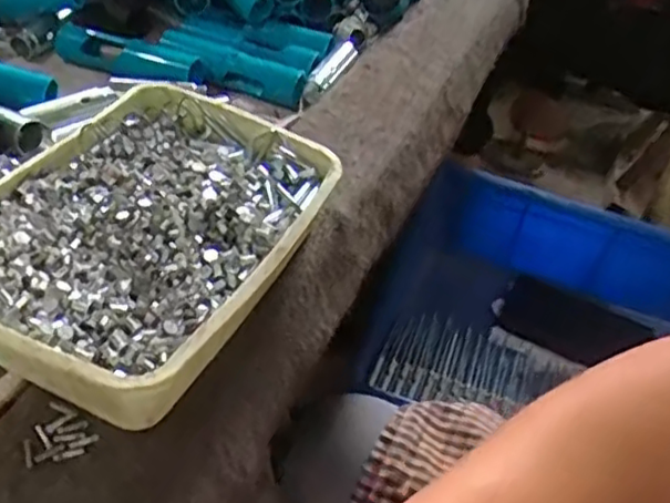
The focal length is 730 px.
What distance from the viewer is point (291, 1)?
2.039ft

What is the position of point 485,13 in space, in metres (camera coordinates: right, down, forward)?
(0.143, -0.226, 0.708)

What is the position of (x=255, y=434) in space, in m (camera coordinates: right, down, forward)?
(-0.038, 0.088, 0.352)

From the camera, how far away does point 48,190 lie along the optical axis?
0.362 metres

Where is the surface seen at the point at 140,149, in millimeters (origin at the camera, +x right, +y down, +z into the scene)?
(-109, -57, 405)

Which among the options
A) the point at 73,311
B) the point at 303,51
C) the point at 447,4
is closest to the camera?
the point at 73,311

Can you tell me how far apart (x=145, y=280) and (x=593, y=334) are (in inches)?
27.04

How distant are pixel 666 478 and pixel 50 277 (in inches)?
10.85

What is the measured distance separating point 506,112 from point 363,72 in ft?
3.492

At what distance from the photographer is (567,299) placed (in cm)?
84.7

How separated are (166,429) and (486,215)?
0.555 metres

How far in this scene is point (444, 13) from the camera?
67.9 cm

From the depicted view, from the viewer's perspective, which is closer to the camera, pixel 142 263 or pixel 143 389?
pixel 143 389

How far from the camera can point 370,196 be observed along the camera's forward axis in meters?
0.472

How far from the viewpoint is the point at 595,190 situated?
1.431 m

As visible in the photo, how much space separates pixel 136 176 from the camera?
38.3cm

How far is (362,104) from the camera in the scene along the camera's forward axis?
550mm

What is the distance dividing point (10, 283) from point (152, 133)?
0.139 metres

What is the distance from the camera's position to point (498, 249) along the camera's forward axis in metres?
0.823

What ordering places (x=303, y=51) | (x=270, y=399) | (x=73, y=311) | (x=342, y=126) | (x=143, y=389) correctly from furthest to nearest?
(x=303, y=51), (x=342, y=126), (x=270, y=399), (x=73, y=311), (x=143, y=389)

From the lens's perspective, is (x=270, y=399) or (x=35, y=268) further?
(x=270, y=399)

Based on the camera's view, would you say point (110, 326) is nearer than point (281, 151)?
Yes

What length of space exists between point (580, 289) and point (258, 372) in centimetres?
54.8
